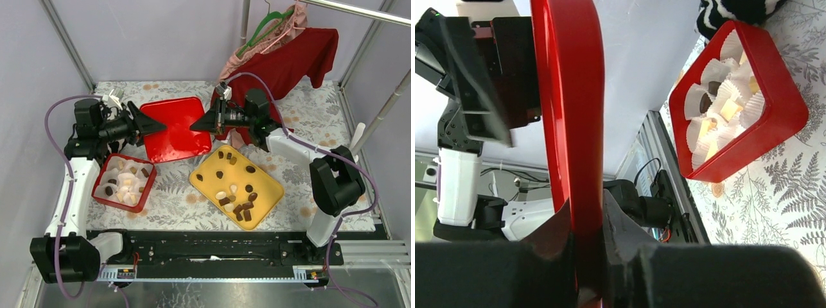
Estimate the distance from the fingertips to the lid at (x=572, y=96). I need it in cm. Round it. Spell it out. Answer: nine centimetres
